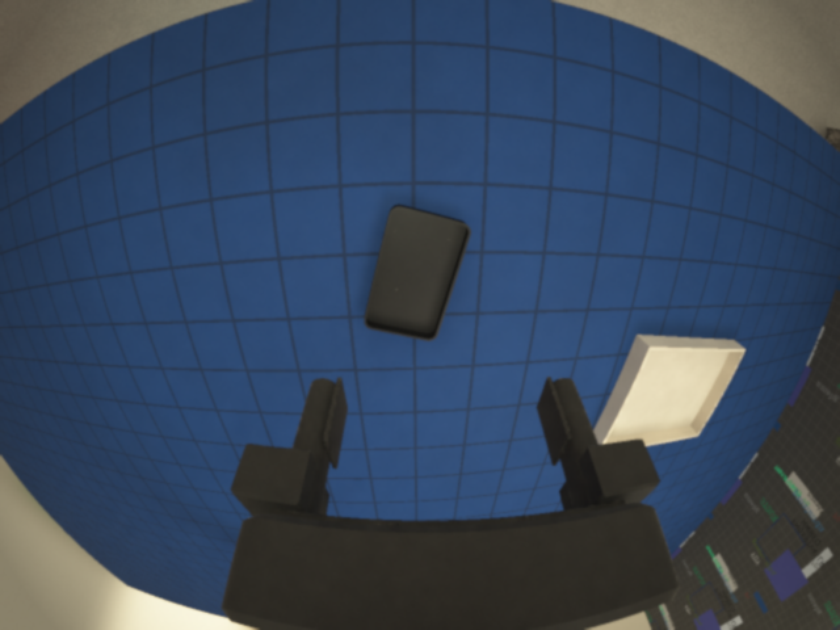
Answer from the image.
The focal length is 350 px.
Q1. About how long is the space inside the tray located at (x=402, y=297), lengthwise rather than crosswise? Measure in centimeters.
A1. 8 cm

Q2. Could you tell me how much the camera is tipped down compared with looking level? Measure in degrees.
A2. 63°

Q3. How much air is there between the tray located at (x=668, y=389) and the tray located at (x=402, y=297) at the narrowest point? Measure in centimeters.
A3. 17 cm

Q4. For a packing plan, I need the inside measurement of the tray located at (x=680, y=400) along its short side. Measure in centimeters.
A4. 12 cm

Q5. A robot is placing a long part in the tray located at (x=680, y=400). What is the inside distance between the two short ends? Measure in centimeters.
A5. 16 cm

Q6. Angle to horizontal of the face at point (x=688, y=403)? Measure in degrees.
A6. 0°

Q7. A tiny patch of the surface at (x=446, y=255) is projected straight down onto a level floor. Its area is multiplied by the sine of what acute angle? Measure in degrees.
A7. 90°

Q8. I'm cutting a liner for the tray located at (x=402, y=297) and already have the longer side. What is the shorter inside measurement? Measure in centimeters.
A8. 5 cm

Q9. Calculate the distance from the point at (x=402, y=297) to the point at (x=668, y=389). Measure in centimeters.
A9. 29 cm

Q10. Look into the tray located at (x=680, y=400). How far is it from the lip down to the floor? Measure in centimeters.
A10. 2 cm

